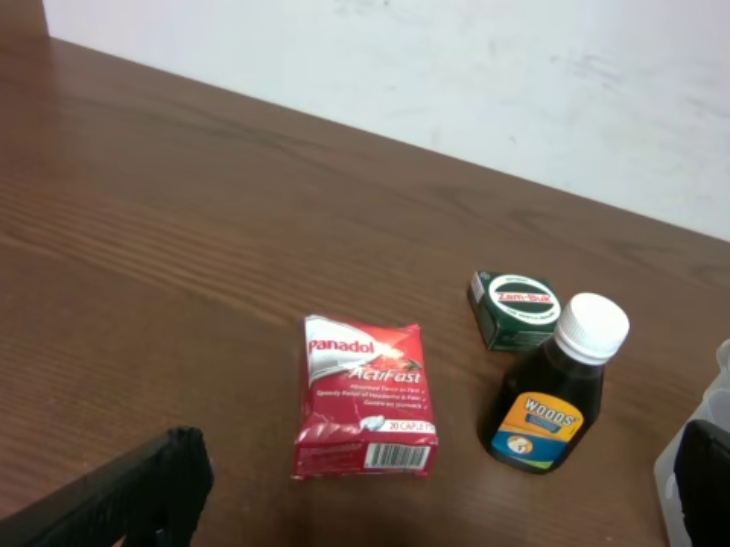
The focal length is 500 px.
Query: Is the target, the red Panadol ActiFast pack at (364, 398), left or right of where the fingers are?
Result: Left
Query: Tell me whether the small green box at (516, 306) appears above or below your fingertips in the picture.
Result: Above
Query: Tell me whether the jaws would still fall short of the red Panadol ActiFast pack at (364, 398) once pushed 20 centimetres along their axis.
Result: No
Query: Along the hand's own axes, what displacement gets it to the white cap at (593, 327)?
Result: Right: 7.4 centimetres / down: 4.7 centimetres / forward: 11.9 centimetres
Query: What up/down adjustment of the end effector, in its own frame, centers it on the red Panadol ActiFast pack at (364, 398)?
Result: Down: 9.4 centimetres
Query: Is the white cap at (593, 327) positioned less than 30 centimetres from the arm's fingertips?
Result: Yes
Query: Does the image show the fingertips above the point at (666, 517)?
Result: Yes
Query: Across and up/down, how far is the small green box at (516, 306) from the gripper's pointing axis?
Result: Right: 6.2 centimetres / down: 10.6 centimetres
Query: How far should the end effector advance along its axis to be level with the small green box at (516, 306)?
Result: About 24.2 centimetres
